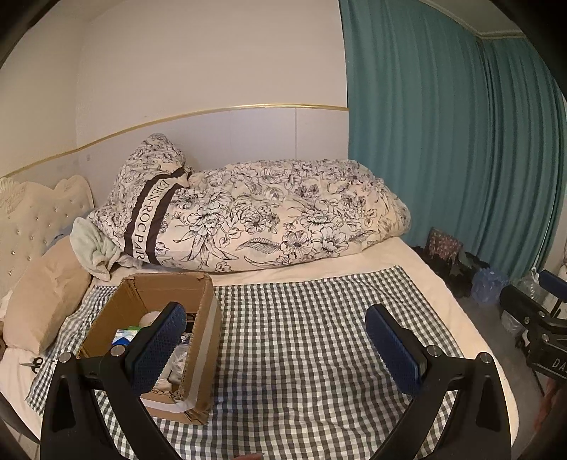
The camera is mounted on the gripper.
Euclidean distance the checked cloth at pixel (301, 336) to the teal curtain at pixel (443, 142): 1.782 meters
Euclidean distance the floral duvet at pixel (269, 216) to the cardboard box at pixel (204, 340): 0.459 meters
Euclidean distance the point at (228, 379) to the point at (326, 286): 0.361 meters
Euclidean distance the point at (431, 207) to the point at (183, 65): 2.153 meters
